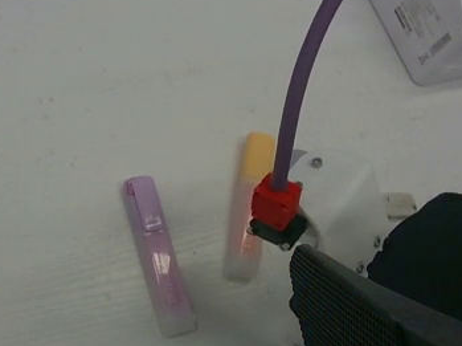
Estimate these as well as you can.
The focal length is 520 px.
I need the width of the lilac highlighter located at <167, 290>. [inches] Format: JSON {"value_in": 1.0}
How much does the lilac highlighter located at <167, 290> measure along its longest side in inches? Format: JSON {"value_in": 4.6}
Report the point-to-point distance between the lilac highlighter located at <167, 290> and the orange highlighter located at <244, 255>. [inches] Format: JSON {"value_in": 2.5}
